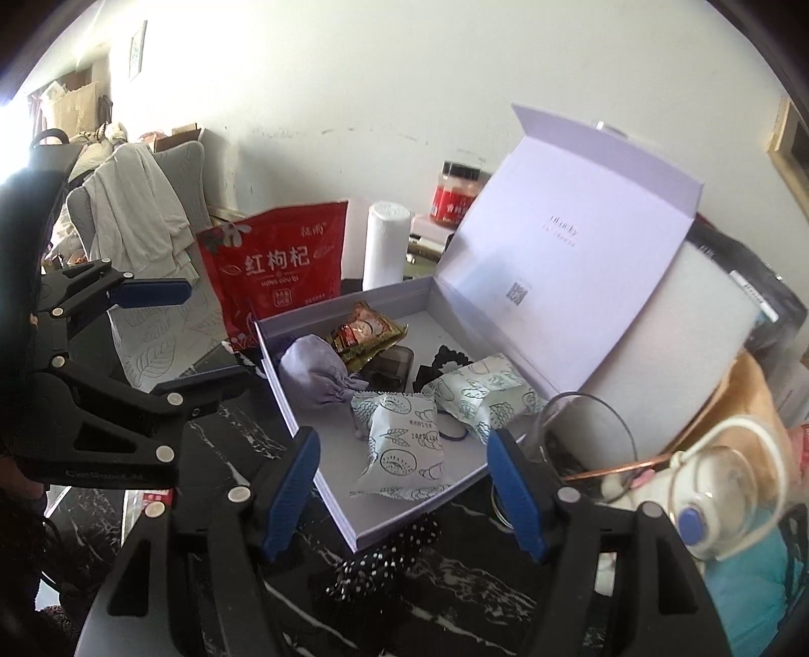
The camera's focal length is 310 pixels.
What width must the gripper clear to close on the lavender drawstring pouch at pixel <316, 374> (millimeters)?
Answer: 67 mm
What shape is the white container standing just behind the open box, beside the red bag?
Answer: It is a tall, upright cylinder.
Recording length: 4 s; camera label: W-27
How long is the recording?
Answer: The recording is 4 seconds long.
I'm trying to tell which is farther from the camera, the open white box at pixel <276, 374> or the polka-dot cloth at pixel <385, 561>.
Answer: the open white box
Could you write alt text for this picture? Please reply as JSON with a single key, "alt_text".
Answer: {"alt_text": "An open pale box holding small wrapped packets and a fabric pouch on a dark marbled table, with black and blue gripper jaws in front."}
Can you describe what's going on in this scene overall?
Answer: A black gripper with blue pads is in front of an open pale box on a cluttered, dark marbled table. The box holds several packets and a soft pouch, and a red bag with Chinese writing stands behind it. A grey chair draped with a light cloth is in the background against a pale wall.
